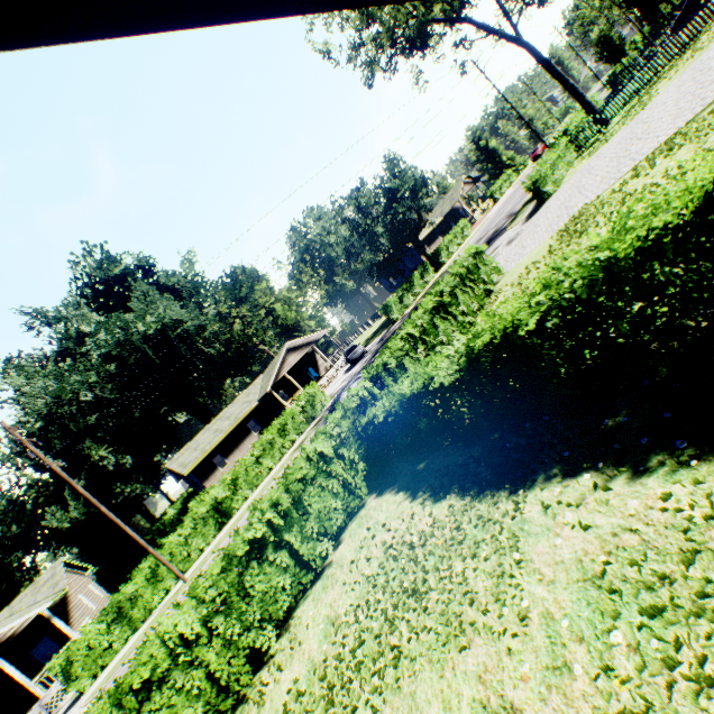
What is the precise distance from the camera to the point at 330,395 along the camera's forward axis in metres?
32.2

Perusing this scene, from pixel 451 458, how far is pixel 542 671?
4.45 meters

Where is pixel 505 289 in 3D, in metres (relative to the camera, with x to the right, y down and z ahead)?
(5.56, -2.54, 13.44)

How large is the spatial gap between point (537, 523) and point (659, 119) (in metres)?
16.4

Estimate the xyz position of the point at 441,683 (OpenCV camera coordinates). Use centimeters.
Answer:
(94, 361, 398)

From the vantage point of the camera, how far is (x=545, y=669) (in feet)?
10.5

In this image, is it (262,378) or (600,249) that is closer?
(600,249)

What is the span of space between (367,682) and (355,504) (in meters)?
4.20

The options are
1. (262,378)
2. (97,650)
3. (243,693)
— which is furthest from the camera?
(262,378)

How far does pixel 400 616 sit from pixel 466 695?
175cm

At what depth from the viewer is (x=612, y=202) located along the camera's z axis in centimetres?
994

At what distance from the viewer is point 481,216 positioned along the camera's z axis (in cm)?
5903

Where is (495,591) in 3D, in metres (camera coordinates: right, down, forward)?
(1.66, 2.80, 4.29)

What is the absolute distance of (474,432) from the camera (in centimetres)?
731

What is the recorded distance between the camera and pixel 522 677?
3304 millimetres

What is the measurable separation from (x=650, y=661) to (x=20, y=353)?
74881mm

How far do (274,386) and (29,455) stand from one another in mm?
26442

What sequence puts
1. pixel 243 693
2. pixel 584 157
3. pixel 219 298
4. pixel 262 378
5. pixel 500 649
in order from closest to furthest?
pixel 500 649 → pixel 243 693 → pixel 584 157 → pixel 262 378 → pixel 219 298

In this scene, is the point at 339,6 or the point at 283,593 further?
the point at 283,593

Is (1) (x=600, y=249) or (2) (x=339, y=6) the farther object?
(1) (x=600, y=249)

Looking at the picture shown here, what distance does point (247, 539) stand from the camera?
7.70 m

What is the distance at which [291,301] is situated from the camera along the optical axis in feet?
228

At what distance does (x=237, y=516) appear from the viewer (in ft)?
70.3
